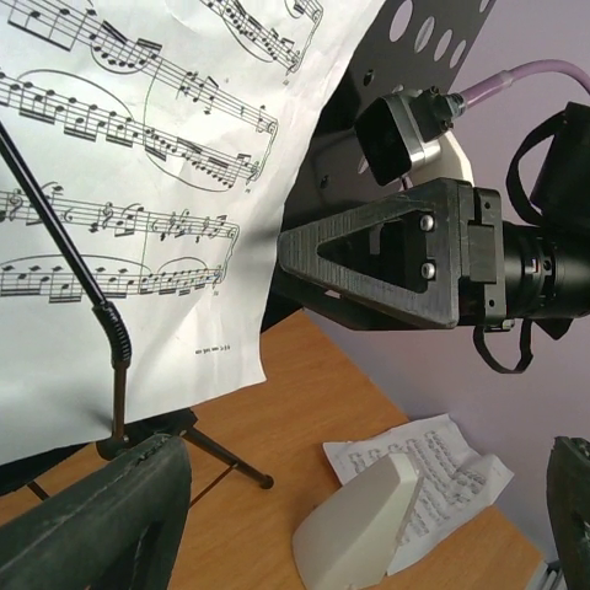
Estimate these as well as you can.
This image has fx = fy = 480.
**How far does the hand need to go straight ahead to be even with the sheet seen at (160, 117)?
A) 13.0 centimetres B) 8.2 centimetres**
B

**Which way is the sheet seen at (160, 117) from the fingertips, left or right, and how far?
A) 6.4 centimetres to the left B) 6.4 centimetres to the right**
A

